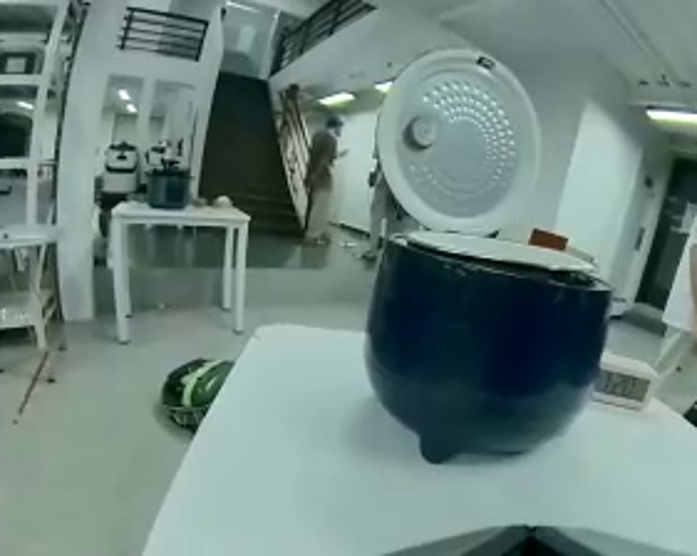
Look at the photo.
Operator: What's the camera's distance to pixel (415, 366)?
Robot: about 34.6 centimeters
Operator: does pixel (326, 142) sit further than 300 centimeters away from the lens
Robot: yes
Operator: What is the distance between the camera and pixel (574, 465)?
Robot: about 33.1 centimeters
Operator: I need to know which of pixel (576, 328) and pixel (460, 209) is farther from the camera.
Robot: pixel (460, 209)
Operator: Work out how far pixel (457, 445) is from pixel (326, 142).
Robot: about 501.2 centimeters
